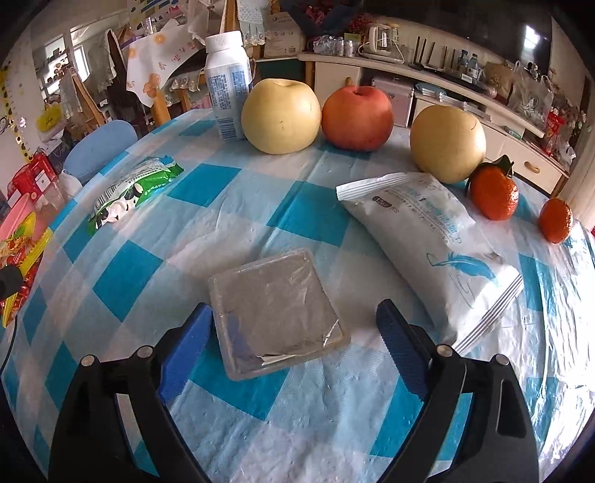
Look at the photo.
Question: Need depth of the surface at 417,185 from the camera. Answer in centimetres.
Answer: Around 15.7 centimetres.

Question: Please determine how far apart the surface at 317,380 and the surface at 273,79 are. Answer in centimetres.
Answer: Around 24.2 centimetres.

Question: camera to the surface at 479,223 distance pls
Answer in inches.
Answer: Around 6.0 inches.

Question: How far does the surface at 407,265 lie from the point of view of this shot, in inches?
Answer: Around 4.8 inches.

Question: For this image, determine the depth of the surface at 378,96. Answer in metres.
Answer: Around 0.176 metres.

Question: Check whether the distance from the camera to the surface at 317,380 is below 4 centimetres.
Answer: Nope.

